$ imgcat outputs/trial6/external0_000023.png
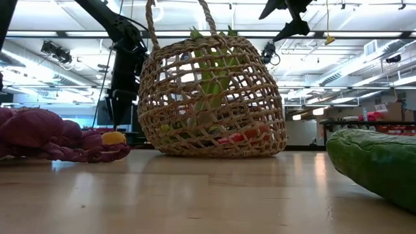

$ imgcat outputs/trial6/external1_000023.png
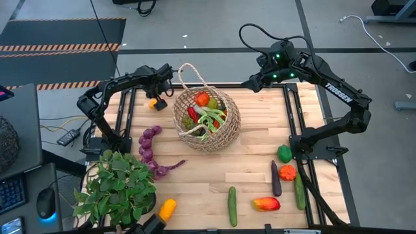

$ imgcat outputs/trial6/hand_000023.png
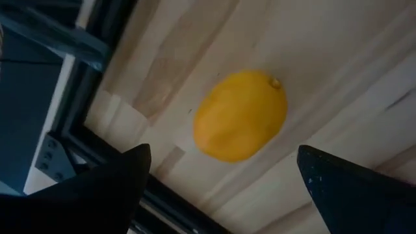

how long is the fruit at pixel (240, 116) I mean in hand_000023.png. 7.1 centimetres
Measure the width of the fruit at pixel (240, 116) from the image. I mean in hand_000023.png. 5.0 centimetres
